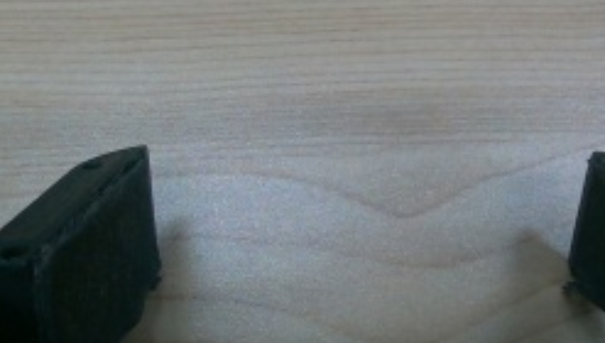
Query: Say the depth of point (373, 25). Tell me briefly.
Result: Approximately 6.2 in.
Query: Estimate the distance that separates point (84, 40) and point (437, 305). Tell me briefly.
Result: Around 4.7 in.
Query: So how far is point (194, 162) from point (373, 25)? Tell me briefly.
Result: 2.6 in
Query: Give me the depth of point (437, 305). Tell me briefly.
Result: Approximately 4.9 in.
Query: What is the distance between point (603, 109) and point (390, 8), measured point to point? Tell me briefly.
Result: I'd say 2.7 in.
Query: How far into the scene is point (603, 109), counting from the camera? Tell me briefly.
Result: Maybe 5.8 in.
